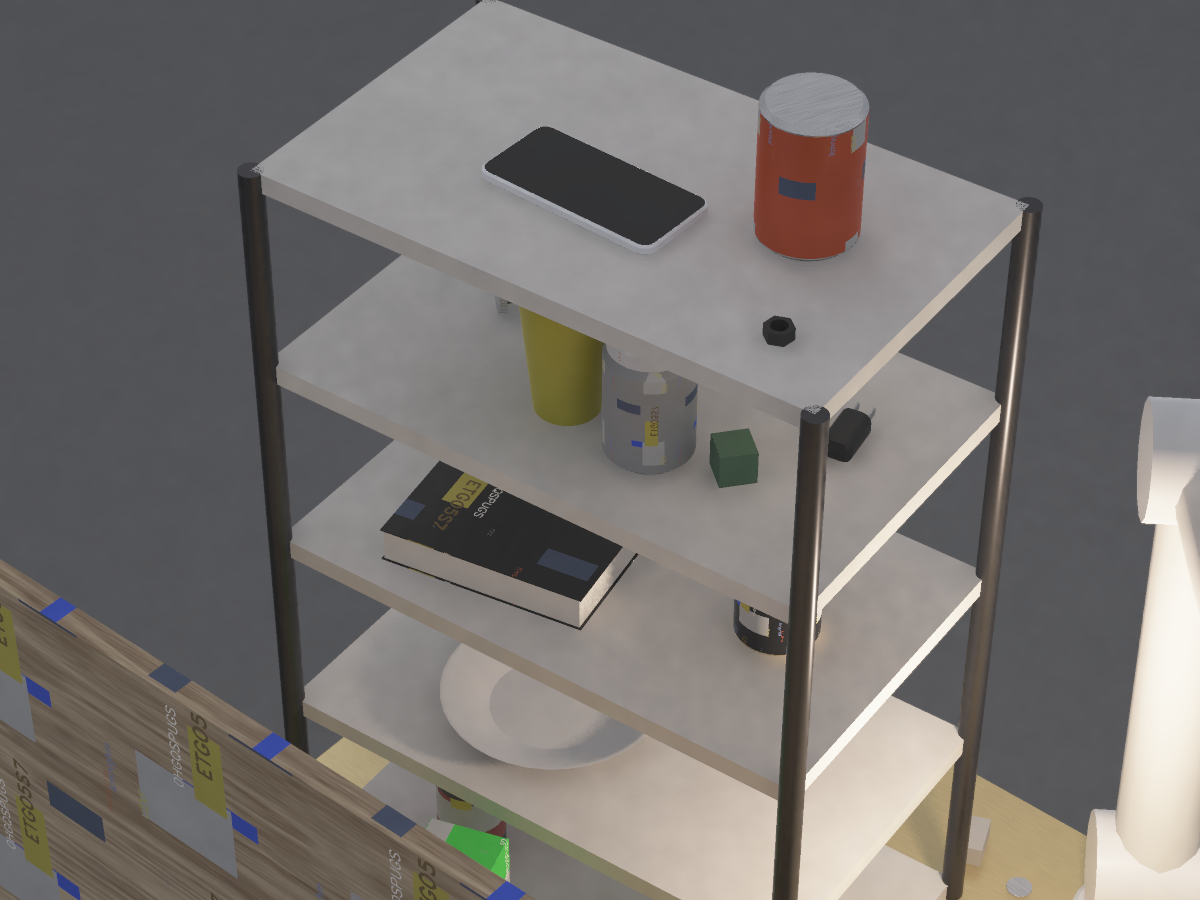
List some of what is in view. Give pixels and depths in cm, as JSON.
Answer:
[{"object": "nut", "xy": [779, 331], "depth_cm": 207.2}, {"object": "phone", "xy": [595, 190], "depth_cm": 219.6}]

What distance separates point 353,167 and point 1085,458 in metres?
2.208

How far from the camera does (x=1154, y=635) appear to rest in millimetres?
2394

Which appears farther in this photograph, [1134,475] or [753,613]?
[1134,475]

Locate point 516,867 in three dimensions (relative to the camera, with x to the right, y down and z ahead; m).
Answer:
(-0.071, 0.353, 2.656)

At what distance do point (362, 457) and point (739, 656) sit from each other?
195.9cm

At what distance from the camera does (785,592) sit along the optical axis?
84.63 inches

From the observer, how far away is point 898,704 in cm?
256.1

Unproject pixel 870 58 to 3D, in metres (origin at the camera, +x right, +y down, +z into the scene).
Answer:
(0.432, -0.625, 5.018)

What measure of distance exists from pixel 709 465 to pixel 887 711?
39.5 cm

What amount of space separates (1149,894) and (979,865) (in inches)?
8.12

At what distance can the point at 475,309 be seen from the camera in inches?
94.11

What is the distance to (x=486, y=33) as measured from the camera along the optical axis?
2.365 meters

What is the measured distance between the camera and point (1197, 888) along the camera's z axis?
2.506 meters

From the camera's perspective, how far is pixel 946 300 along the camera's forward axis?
2137 mm

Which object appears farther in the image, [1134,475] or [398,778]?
[1134,475]

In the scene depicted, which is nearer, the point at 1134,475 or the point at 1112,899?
the point at 1112,899

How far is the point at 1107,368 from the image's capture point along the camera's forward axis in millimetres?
4414
